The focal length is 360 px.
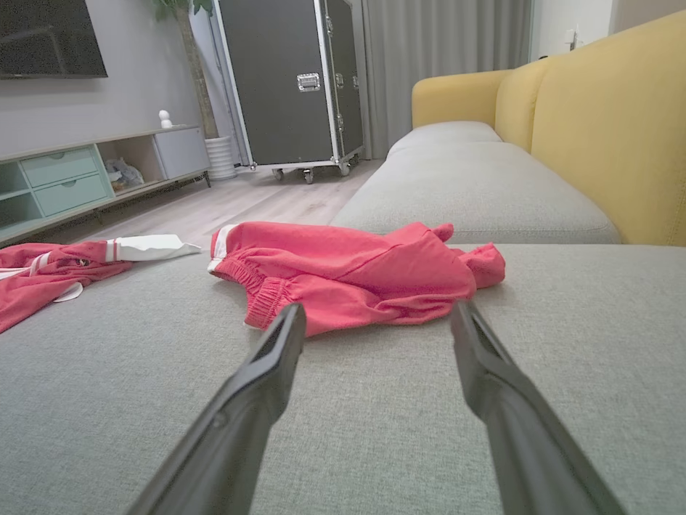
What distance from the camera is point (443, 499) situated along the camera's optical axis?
0.168m

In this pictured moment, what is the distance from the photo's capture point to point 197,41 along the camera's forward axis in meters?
3.444

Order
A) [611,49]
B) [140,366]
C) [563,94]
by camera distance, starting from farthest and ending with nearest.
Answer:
[563,94], [611,49], [140,366]

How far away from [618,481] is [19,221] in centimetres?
255.7

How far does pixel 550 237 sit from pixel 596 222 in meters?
0.096

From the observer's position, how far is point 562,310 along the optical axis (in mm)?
288

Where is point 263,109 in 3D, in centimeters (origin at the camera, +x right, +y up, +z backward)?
(-57.8, 107.9, -275.2)

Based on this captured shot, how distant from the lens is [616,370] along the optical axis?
0.221 m

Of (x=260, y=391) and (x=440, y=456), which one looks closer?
(x=260, y=391)

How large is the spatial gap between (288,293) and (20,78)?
2705mm

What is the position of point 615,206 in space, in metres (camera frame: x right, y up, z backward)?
(0.525, 0.100, -0.651)

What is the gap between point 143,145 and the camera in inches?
105.70

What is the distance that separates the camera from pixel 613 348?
0.240 meters

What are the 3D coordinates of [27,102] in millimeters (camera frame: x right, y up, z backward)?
(-1817, 896, -2199)

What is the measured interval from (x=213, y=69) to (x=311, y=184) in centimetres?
184.6

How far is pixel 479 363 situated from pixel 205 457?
0.191 feet

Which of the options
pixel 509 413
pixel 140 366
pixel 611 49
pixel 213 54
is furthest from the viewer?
pixel 213 54

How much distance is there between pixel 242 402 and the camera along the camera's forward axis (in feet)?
0.240

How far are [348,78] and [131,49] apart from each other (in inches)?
64.98

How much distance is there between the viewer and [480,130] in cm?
199.7

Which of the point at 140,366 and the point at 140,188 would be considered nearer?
the point at 140,366

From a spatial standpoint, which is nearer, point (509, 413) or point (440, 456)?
point (509, 413)

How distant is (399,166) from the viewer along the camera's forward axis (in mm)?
1111
